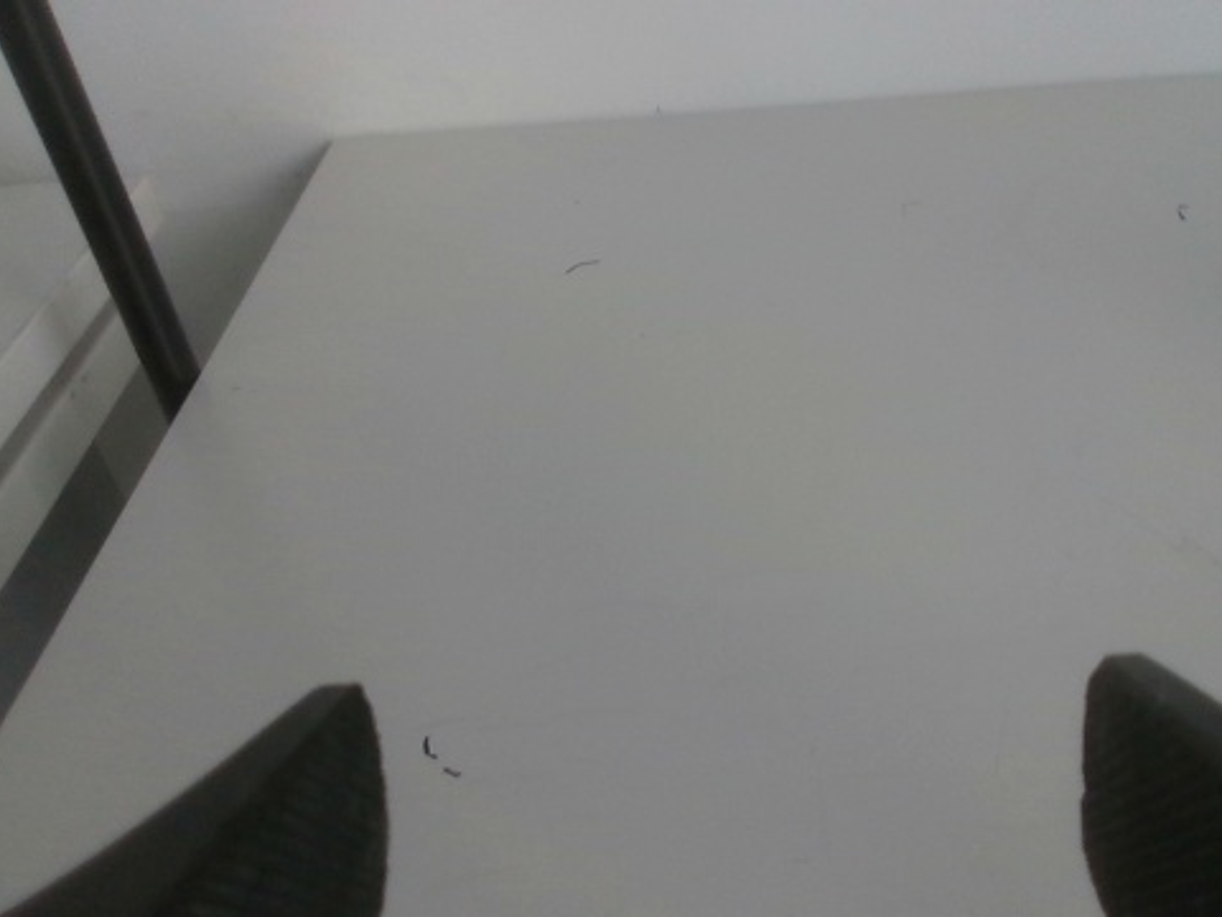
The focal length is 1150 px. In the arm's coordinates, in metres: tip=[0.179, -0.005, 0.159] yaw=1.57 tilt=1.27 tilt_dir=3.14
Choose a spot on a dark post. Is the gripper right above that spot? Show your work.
Dark post: pixel (95, 205)
Where the gripper would land: below the picture
Offset right in the picture ~ -0.220 m
Offset up in the picture ~ 0.310 m
Picture right, in the arm's axes = (cos(yaw), sin(yaw)) = (cos(1.57), sin(1.57)) = (0.001, 1.000)
Picture up, in the arm's axes = (-sin(yaw), cos(yaw)) = (-1.000, 0.001)
Move = offset right * picture right + offset up * picture up = -0.220 * (0.001, 1.000) + 0.310 * (-1.000, 0.001) = (-0.310, -0.220) m
Target = tip + move = (0.179, -0.005) + (-0.310, -0.220) = (-0.131, -0.225) m
Length of the move = sqrt((-0.310)**2 + (-0.220)**2) = 0.380 m
Lined up (within 0.02 m)? 0.380 >= 0.02, so no
